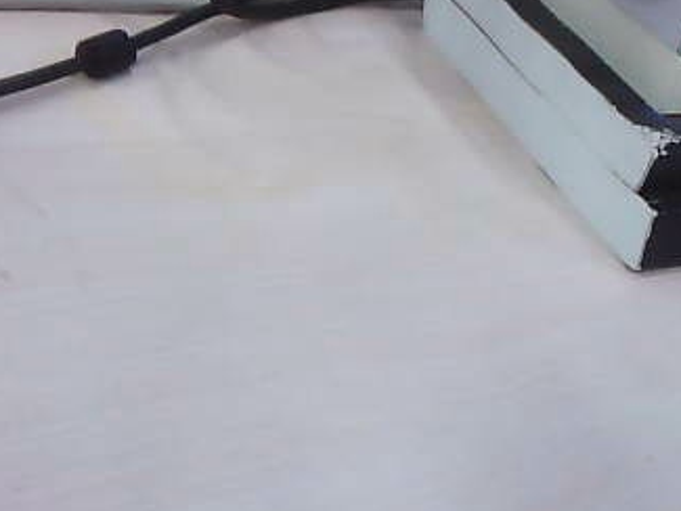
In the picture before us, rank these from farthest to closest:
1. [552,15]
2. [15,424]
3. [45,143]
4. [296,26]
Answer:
[296,26] > [552,15] > [45,143] > [15,424]

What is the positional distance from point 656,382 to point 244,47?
0.254 m

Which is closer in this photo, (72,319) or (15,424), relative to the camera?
(15,424)

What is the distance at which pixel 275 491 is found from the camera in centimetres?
25.8

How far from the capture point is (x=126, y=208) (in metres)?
0.348

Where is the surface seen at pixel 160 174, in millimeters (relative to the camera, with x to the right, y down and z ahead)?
(-67, -30, 368)

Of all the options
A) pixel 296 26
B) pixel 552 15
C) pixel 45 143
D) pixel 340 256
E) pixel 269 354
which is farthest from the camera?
pixel 296 26

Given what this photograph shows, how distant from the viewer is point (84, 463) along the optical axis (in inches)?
10.13

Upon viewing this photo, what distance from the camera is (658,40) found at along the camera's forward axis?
368 millimetres

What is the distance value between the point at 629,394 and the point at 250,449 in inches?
5.07

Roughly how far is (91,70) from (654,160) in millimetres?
231

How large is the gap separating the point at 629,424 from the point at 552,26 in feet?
0.643

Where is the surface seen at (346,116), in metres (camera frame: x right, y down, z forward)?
(0.003, -0.061, 0.427)

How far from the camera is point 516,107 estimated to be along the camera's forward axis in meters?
0.432

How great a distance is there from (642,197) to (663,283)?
1.39 inches

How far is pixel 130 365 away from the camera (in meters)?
0.288

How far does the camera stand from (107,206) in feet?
1.142

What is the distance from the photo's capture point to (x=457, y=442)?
0.921 feet

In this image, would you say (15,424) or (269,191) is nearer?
(15,424)

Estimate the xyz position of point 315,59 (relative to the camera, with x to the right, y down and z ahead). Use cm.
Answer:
(-1.1, -9.3, 46.4)

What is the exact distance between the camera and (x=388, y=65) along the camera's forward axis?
1.552 ft
